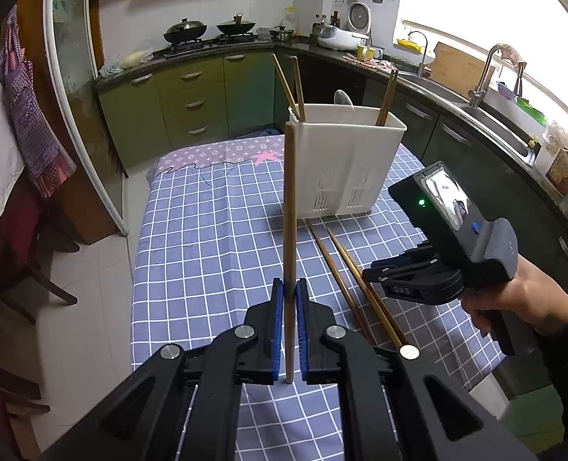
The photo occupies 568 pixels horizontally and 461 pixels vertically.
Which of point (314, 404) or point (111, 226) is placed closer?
point (314, 404)

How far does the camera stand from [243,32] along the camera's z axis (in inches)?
51.06

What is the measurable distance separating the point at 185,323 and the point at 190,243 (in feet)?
0.39

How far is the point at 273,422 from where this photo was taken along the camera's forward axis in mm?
182

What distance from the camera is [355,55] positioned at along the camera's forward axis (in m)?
1.09

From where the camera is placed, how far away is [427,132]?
0.75 m

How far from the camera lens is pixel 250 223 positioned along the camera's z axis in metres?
0.35

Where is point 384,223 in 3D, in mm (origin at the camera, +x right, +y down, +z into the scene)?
(161, -12, 356)

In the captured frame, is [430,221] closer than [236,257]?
Yes

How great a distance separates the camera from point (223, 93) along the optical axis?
145.2cm

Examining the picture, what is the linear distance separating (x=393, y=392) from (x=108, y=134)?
1.84 meters

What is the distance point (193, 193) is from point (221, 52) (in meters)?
1.40

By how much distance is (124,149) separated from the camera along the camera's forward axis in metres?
1.35

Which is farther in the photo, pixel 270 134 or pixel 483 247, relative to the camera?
pixel 270 134

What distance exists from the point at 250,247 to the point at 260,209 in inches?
2.84

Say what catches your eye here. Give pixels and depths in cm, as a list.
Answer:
- white utensil holder [352,168]: 28.6 cm
- blue checked tablecloth [206,238]: 32.6 cm

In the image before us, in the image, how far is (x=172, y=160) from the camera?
45.1cm

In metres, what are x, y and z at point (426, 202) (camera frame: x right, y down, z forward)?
(0.107, -0.021, 0.155)
